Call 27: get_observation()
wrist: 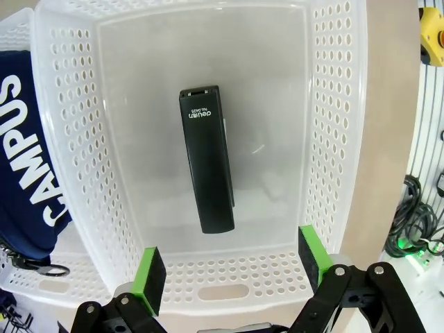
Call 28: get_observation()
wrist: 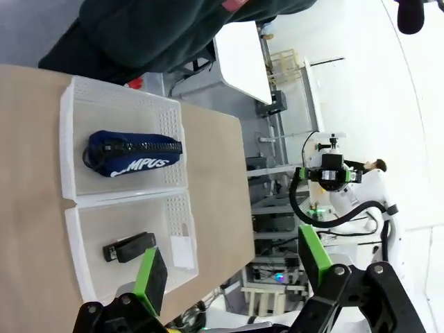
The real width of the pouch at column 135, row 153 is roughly 8 centimetres.
